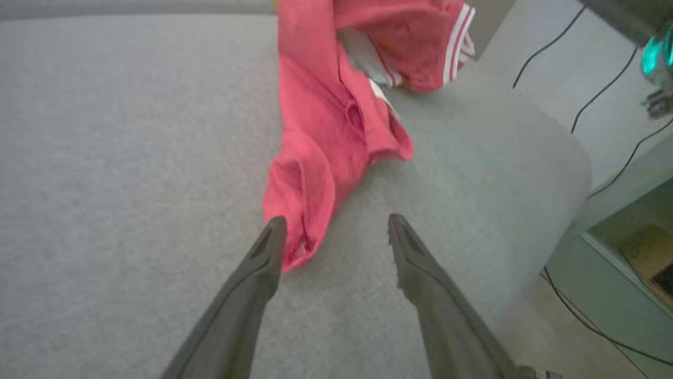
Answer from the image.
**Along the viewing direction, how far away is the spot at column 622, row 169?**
20.0 in

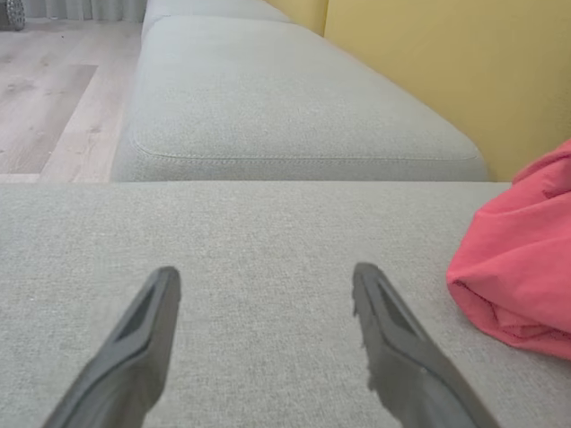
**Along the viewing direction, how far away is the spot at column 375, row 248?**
13.2 in

